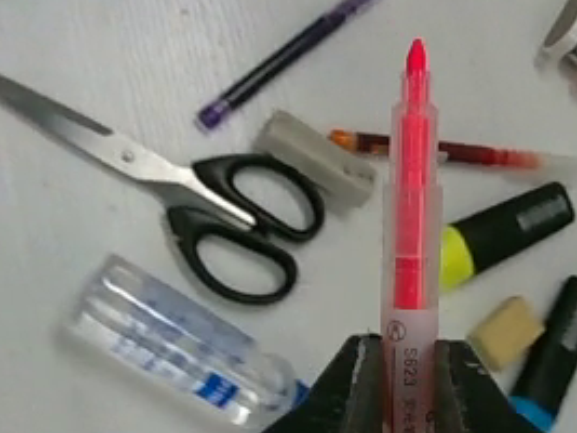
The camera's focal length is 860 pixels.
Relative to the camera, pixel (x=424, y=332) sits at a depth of 14 cm.
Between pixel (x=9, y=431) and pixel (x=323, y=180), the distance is 16 cm.
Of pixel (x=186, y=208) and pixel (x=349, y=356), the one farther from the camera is pixel (x=186, y=208).
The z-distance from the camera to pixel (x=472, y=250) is 39 cm.
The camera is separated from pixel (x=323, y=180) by 37 cm.
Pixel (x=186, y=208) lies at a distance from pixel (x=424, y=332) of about 23 cm.
